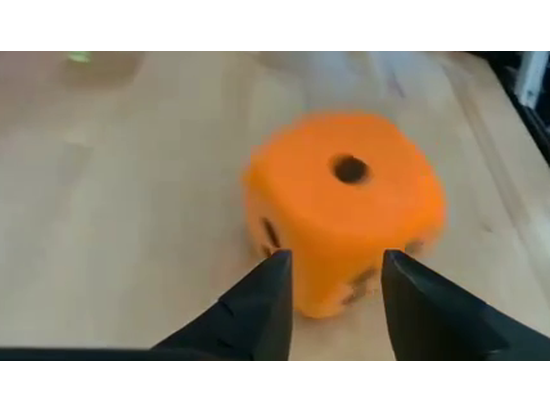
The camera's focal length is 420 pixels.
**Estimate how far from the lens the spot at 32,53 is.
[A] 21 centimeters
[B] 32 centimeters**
[B] 32 centimeters

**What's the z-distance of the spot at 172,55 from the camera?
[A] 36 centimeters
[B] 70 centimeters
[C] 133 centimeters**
[A] 36 centimeters

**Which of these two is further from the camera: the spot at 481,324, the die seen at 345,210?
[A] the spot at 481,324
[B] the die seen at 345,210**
[B] the die seen at 345,210

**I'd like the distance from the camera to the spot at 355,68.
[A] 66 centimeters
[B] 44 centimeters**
[B] 44 centimeters

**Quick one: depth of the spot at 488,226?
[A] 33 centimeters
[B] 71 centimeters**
[A] 33 centimeters

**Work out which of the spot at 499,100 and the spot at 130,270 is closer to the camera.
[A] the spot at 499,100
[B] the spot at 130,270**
[B] the spot at 130,270

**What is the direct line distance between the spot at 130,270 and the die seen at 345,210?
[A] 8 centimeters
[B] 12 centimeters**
[B] 12 centimeters

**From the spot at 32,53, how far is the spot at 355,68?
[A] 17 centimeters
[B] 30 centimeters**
[B] 30 centimeters

